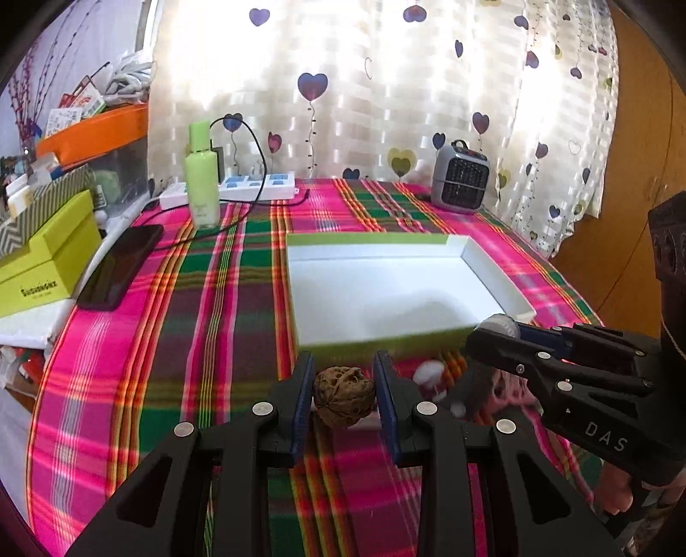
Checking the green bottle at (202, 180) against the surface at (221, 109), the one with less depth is the green bottle at (202, 180).
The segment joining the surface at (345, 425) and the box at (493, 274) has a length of 26.9 cm.
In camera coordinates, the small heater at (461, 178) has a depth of 43.6 cm.
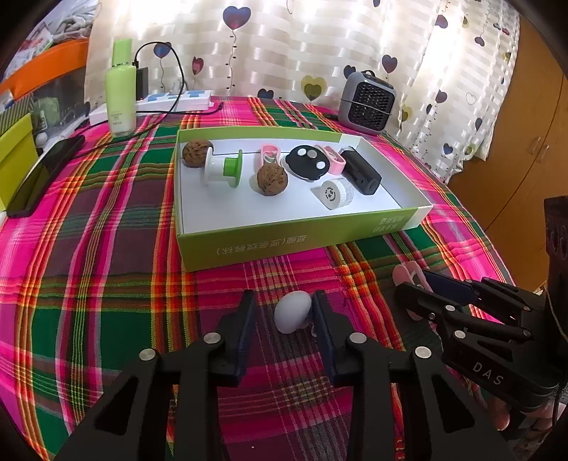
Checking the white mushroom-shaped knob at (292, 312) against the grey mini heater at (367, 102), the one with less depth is the white mushroom-shaped knob.
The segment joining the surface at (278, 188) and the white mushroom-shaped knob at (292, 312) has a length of 11.3 cm.
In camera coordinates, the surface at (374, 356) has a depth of 6.4 cm.
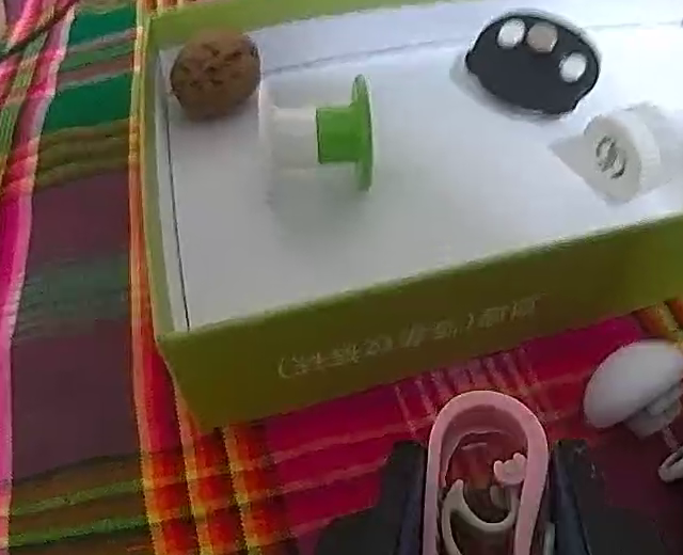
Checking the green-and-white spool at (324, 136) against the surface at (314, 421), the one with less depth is the surface at (314, 421).
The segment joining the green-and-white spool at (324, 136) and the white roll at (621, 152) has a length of 8.6 cm.
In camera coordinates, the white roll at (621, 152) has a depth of 17.8 cm.
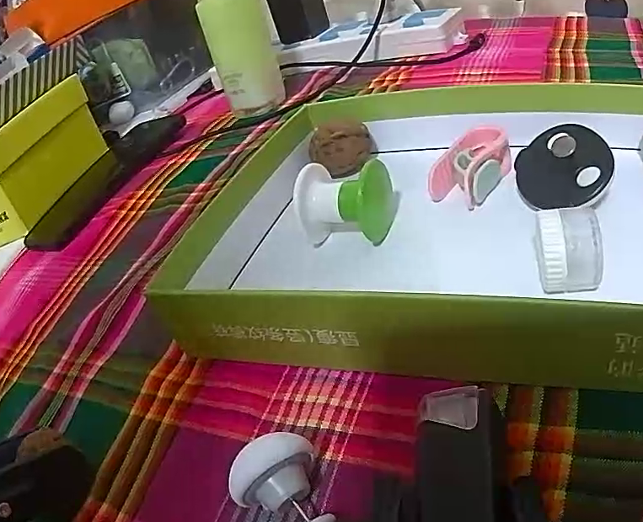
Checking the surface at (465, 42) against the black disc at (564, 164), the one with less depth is the black disc at (564, 164).
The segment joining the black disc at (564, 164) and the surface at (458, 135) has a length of 7.0 cm.
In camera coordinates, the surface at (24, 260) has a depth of 37.6 cm.
